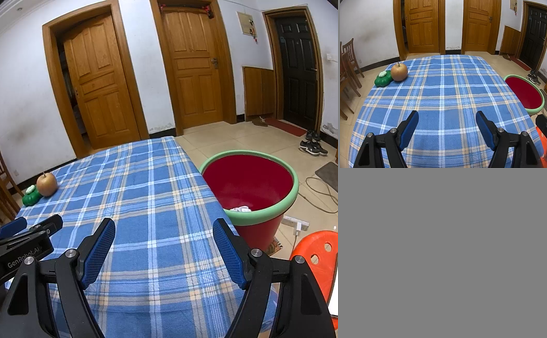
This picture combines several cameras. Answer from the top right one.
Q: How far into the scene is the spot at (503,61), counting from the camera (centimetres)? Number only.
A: 182
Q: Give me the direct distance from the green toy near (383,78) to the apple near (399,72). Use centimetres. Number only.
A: 8
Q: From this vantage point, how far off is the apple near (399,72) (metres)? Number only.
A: 0.30
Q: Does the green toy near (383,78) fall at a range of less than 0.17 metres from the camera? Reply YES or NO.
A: NO
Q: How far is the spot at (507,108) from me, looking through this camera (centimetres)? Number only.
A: 21
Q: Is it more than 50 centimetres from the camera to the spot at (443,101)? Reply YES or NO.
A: NO
